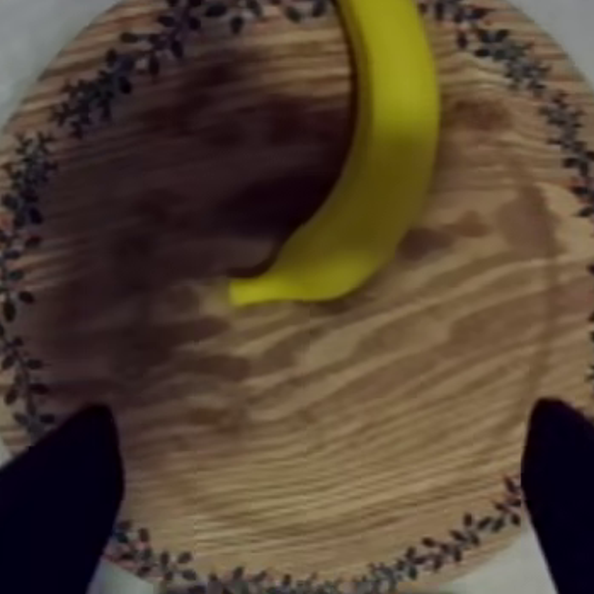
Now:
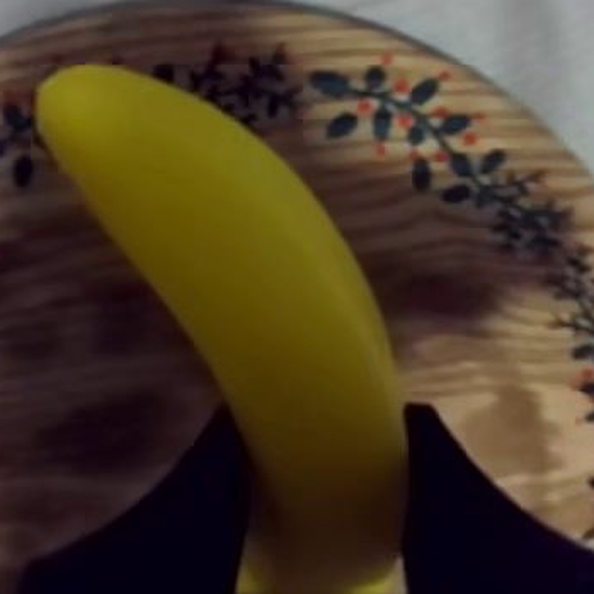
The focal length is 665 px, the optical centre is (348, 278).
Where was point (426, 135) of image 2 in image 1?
[463, 18]
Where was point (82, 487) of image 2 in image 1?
[242, 247]
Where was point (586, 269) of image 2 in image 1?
[565, 106]
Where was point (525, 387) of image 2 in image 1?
[535, 185]
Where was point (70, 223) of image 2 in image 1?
[262, 57]
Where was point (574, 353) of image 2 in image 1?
[564, 162]
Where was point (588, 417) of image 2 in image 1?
[580, 213]
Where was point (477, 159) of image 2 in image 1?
[492, 33]
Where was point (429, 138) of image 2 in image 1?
[465, 20]
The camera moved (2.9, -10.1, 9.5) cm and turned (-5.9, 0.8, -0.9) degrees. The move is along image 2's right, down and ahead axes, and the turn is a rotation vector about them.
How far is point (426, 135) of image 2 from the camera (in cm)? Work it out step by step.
Same point in image 1: (463, 18)
Lens distortion: too large to triangulate
Depth by eye ≈ 15.2 cm
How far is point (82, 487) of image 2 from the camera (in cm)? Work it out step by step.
Same point in image 1: (242, 247)
Lens distortion: too large to triangulate
Depth by eye ≈ 17.1 cm
